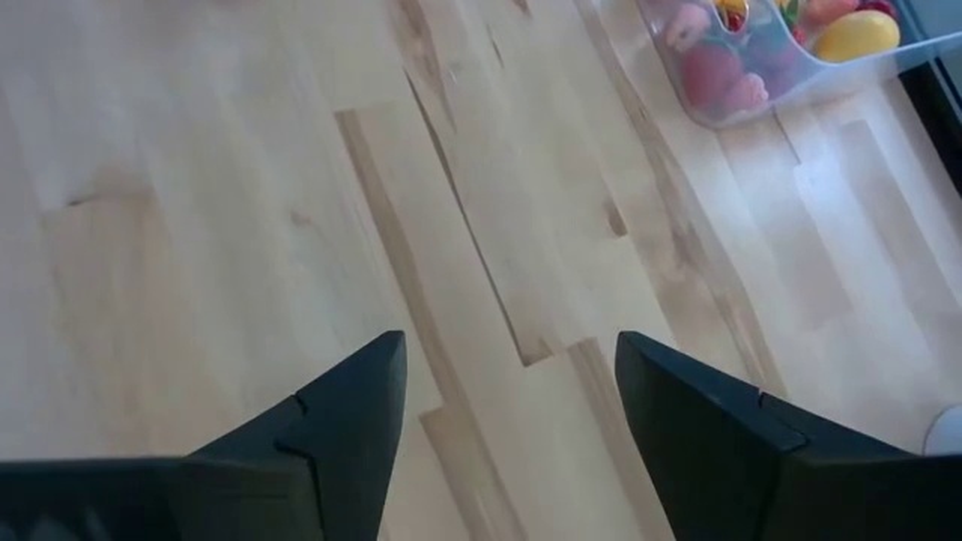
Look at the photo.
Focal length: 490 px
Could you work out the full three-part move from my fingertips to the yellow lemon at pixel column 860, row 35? right 23 cm, up 9 cm and forward 24 cm
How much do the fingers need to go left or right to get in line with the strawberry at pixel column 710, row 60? right 12 cm
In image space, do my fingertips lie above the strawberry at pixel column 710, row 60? no
